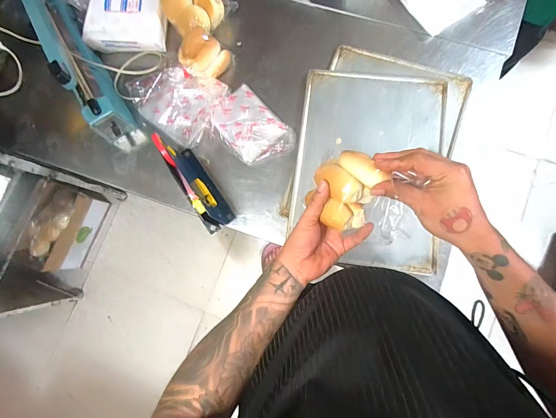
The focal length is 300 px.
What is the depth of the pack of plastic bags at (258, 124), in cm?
71.1
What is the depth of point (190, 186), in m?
0.633
